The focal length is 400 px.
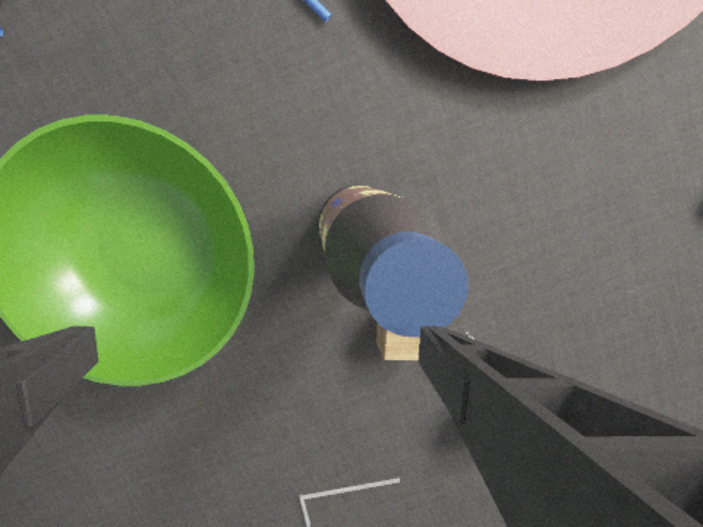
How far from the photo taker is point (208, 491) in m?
0.294

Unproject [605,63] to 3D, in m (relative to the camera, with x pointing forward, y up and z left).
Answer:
(0.240, 0.112, -0.140)

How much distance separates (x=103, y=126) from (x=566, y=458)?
22.6 cm

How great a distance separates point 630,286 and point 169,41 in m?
0.335

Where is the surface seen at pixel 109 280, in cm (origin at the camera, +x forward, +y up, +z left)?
(24.3, -1.1, 16.0)

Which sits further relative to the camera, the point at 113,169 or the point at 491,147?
the point at 491,147

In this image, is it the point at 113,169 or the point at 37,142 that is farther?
the point at 113,169

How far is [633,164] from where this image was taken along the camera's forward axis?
271 mm

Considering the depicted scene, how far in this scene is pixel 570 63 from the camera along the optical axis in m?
0.238

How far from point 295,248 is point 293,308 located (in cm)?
4.2

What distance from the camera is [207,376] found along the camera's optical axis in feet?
0.891

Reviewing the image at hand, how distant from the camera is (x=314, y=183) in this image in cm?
24.9

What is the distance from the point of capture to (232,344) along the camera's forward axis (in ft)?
0.880

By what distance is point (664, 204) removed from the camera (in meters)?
0.280

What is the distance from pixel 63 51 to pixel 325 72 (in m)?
0.154

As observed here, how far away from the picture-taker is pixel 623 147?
26.8 centimetres

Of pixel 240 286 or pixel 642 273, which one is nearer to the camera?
pixel 240 286
